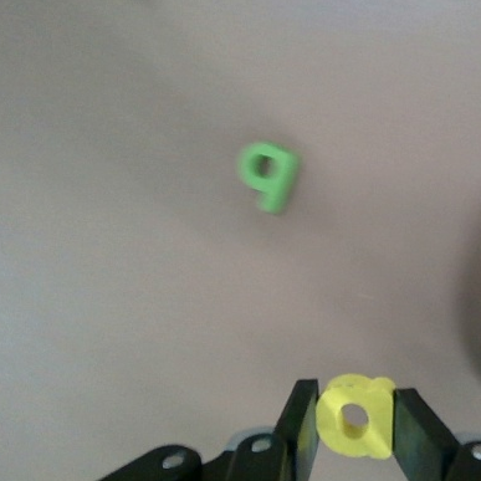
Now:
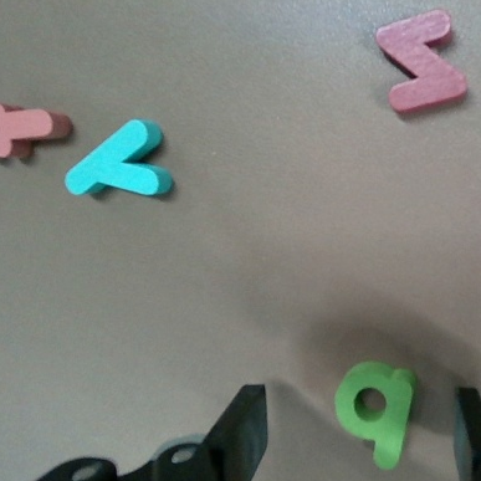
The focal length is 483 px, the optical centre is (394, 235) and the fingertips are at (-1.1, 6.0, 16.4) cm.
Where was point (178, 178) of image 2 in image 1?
out of view
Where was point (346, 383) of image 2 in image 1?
[249, 150]
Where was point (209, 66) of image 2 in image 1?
out of view
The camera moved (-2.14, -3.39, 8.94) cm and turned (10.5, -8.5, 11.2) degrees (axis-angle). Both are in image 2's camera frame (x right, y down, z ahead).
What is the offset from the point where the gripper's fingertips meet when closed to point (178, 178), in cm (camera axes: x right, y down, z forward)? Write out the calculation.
Same point in image 1: out of view, so can't triangulate
Depth by eye ≈ 15.8 cm
Right of the camera = (x - centre x) × depth / focal length = (178 - 394) × 15.8 / 483 = -7.1 cm
Down from the camera = (y - centre y) × depth / focal length = (178 - 235) × 15.8 / 483 = -1.9 cm
From the fingertips = (right, down, depth) - fingertips = (-7.1, -1.9, 15.8) - (-1.1, 6.0, 16.4) = (-6.0, -7.9, -0.6) cm
Between the fingers? no
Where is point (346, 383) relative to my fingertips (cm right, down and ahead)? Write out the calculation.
Same point in image 1: (249, 150)
Lens distortion: small
Corrected for the turn = (249, 150) rotated by (-10.5, 8.5, -11.2) degrees = (321, 262)
Shift in y = 262 - 383 = -121 px
Pixels from centre = 262 - 235 = 27 px
Depth = (focal length × move down - pixels from centre × move ahead) / shift = (483 × (-3.39) - 27 × 8.94) / (-121) = (-1637.37 - 241.38) / (-121) = -1878.75 / (-121) = 15.5 cm
Right of the camera = (x - centre x) × depth / focal length = (346 - 394) × 15.5 / 483 = -1.5 cm
Down from the camera = (y - centre y) × depth / focal length = (383 - 235) × 15.5 / 483 = 4.7 cm
From the fingertips = (right, down, depth) - fingertips = (-1.5, 4.7, 15.5) - (-1.1, 6.0, 16.4) = (-0.4, -1.3, -0.9) cm
Between the fingers? maybe
